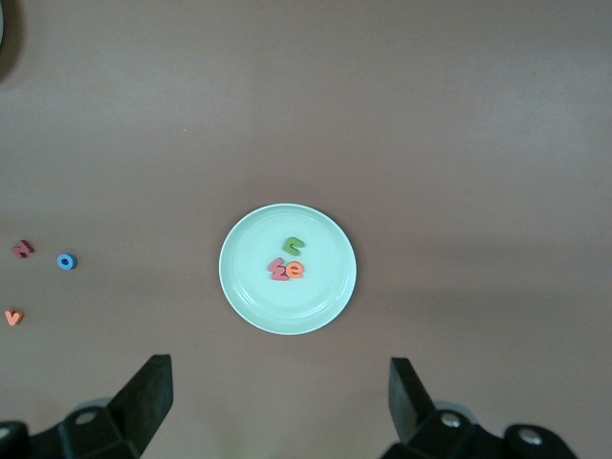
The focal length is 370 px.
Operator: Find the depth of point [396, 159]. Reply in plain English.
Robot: From the lens, point [396, 159] is about 0.518 metres away.
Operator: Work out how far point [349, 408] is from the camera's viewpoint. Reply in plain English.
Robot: The z-distance from the camera to point [349, 408] is 0.604 metres.
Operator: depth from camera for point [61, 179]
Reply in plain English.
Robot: The camera sees point [61, 179] at a depth of 0.546 metres.
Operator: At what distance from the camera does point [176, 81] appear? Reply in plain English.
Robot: The depth of point [176, 81] is 0.509 metres.
